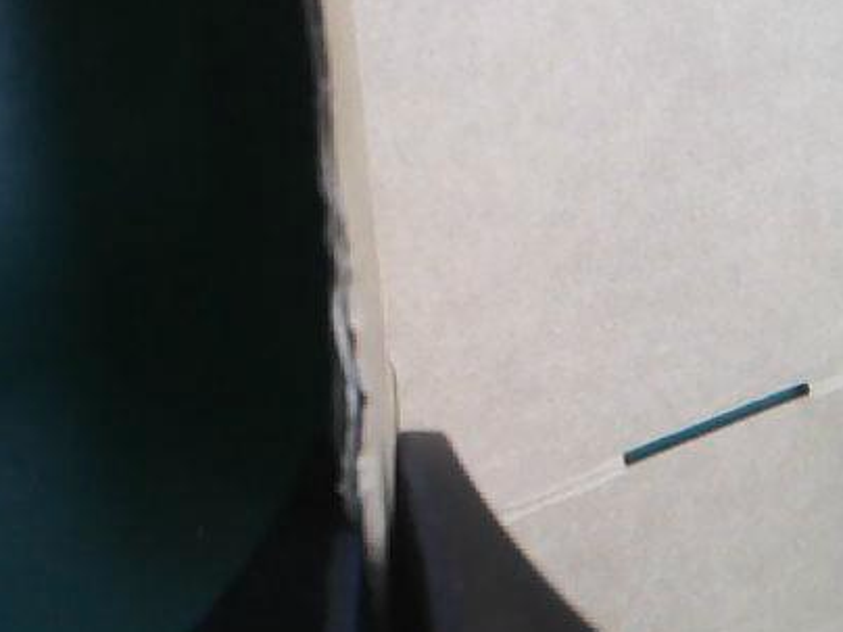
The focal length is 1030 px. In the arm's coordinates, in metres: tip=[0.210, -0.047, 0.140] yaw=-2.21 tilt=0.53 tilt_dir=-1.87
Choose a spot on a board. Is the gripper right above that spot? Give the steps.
Board: pixel (652, 167)
Going straight down, the gripper lands at: (218, 383)
Offset right in the picture ≈ 0.103 m
Offset up in the picture ≈ 0.026 m
Picture right, in the arm's axes = (cos(yaw), sin(yaw)) = (cos(-2.21), sin(-2.21)) = (-0.597, -0.803)
Picture up, in the arm's axes = (-sin(yaw), cos(yaw)) = (0.803, -0.597)
Move = offset right * picture right + offset up * picture up = 0.103 * (-0.597, -0.803) + 0.026 * (0.803, -0.597) = (-0.041, -0.098) m
Target = tip + move = (0.210, -0.047) + (-0.041, -0.098) = (0.169, -0.145) m
Distance to move = sqrt((-0.041)^2 + (-0.098)^2) = 0.106 m
Lined up (within 0.02 m)? 0.106 >= 0.02, so no
